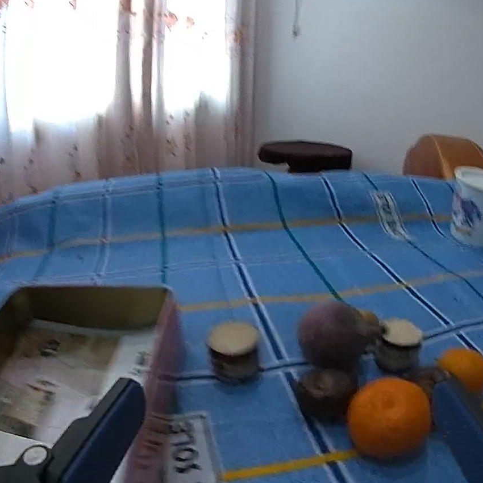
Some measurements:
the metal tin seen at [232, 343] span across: 31 mm.
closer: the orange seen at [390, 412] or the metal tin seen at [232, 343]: The orange.
